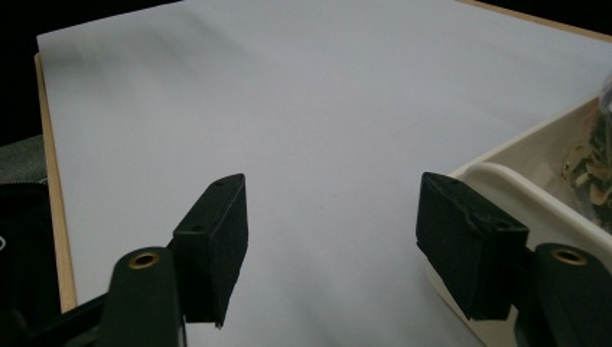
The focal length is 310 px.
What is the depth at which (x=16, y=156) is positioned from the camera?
129.0 cm

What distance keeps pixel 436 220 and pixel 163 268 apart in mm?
69

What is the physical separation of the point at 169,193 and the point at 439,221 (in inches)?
7.27

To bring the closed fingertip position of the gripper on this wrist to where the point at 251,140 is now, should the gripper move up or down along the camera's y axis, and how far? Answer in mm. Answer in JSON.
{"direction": "up", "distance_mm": 32}

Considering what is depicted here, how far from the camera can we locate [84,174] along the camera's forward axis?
0.774ft

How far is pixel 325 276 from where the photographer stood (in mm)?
166

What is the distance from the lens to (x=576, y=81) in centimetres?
28.1

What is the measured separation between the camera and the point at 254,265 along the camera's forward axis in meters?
0.174

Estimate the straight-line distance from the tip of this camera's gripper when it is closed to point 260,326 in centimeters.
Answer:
8.3

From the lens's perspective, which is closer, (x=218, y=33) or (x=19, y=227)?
(x=19, y=227)

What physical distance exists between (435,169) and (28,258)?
1.080 feet

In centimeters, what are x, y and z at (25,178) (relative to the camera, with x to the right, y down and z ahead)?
(-108.0, 2.0, 120.0)

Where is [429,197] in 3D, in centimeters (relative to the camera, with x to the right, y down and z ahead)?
(3.6, 0.7, 9.1)

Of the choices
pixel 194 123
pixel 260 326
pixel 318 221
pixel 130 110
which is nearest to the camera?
pixel 260 326

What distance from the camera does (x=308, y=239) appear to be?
18.4cm

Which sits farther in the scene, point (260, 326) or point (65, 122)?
point (65, 122)

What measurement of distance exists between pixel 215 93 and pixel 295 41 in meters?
0.131

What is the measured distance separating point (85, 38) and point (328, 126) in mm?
382

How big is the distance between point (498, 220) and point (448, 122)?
20.2cm

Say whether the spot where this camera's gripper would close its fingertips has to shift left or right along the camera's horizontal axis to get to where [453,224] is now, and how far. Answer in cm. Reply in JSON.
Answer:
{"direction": "right", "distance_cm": 2.8}

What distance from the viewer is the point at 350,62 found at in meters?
0.329

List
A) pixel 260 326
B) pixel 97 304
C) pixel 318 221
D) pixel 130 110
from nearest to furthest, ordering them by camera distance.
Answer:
pixel 97 304, pixel 260 326, pixel 318 221, pixel 130 110

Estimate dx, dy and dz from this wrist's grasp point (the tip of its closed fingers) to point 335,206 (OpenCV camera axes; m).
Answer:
(0.010, 0.014, 0.087)

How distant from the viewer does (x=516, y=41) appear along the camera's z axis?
34.3 cm

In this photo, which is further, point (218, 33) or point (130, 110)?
point (218, 33)

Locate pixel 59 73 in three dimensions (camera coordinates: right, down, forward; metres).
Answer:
(-0.281, -0.115, 0.357)

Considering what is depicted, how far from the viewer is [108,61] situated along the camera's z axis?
0.367 metres
